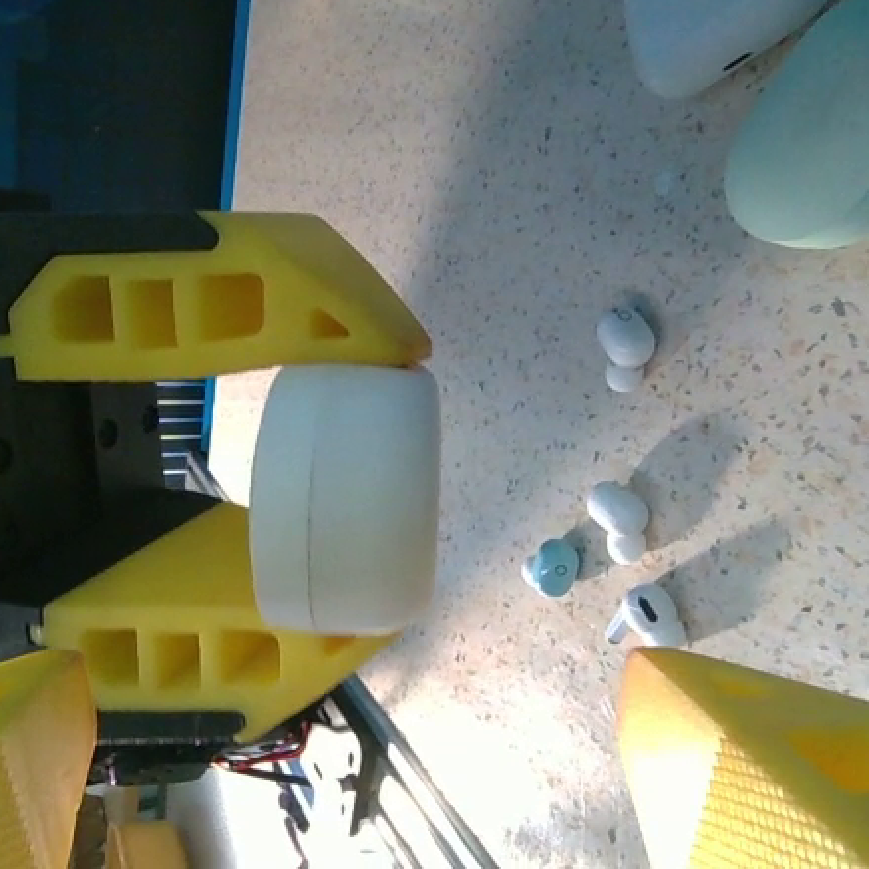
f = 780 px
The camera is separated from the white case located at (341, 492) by 4 inches.
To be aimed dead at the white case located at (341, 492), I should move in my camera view up.
